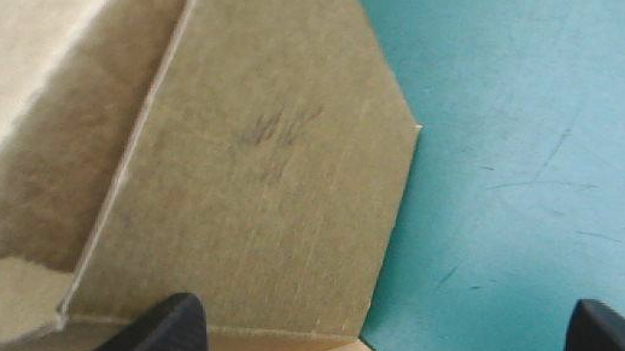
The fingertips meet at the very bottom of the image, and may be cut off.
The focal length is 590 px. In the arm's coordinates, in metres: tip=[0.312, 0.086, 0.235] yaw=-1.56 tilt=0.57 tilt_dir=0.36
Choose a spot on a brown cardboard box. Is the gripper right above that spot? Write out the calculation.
Brown cardboard box: pixel (252, 194)
Going straight down, the gripper lands at: (451, 309)
Offset right in the picture ≈ -0.036 m
Offset up in the picture ≈ 0.032 m
Picture right, in the arm's axes = (cos(yaw), sin(yaw)) = (cos(-1.56), sin(-1.56)) = (0.011, -1.000)
Picture up, in the arm's axes = (-sin(yaw), cos(yaw)) = (1.000, 0.011)
Move = offset right × picture right + offset up × picture up = -0.036 × (0.011, -1.000) + 0.032 × (1.000, 0.011) = (0.032, 0.036) m
New position = tip + move = (0.312, 0.086) + (0.032, 0.036) = (0.344, 0.122) m
Distance to move = √(0.032² + 0.036²) = 0.048 m
Lined up (within 0.02 m)? 0.048 ≥ 0.02, so no
